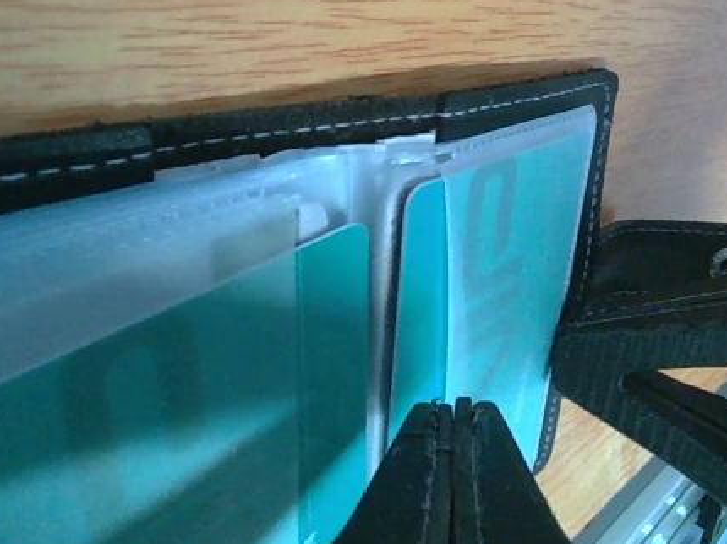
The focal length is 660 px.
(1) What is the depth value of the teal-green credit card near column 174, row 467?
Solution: 7.2 centimeters
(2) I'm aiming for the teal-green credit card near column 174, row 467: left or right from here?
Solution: left
